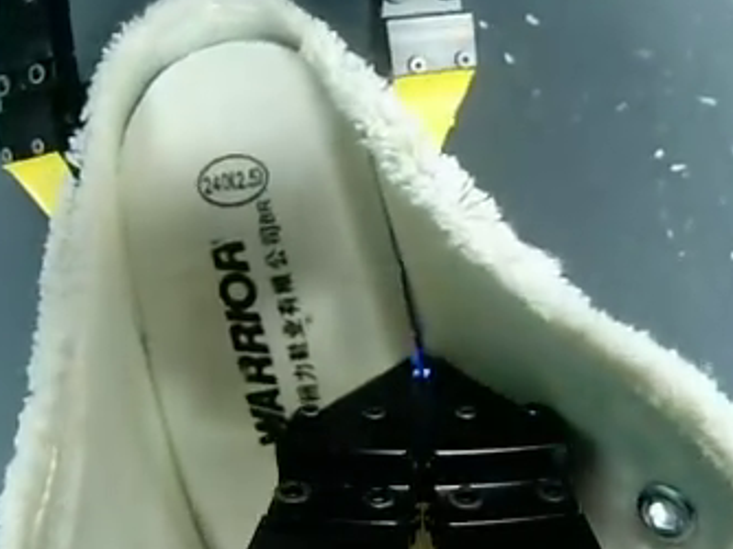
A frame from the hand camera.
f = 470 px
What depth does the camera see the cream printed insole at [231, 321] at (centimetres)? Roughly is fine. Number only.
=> 10
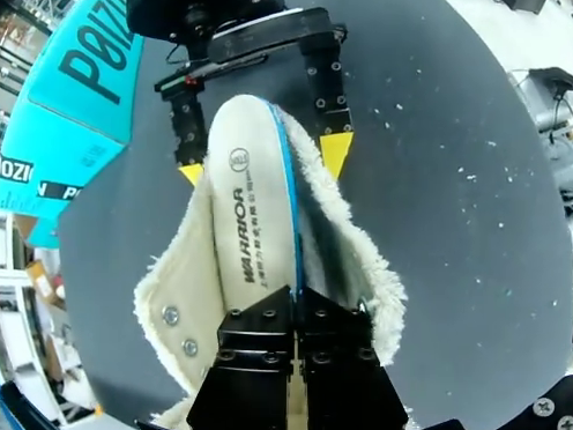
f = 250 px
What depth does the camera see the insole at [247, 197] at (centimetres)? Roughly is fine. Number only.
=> 12
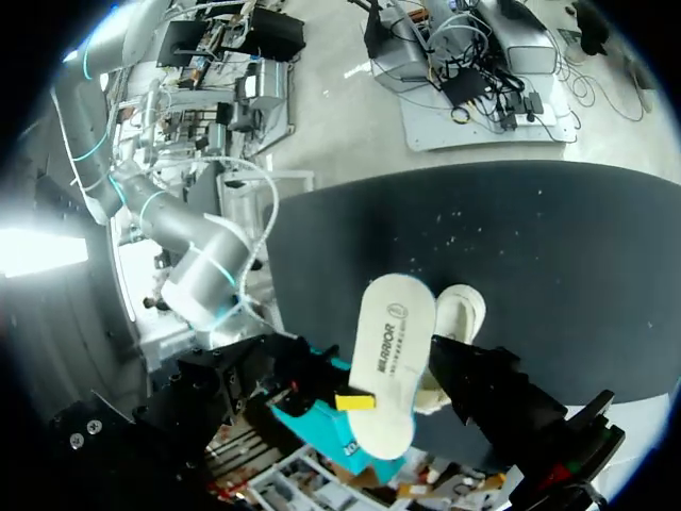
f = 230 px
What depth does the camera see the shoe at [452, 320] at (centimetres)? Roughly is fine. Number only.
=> 31
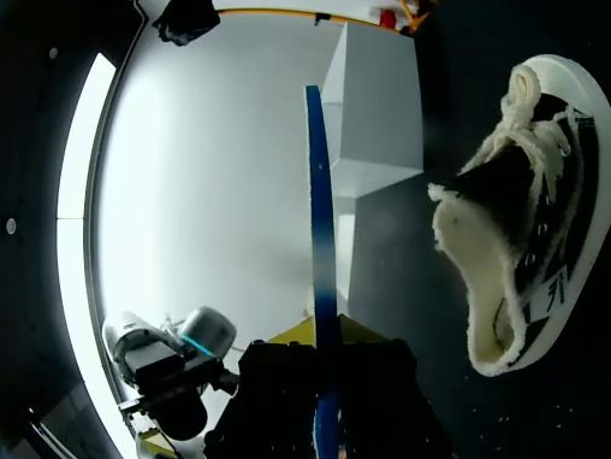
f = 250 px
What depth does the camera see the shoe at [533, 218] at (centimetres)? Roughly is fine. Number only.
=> 9
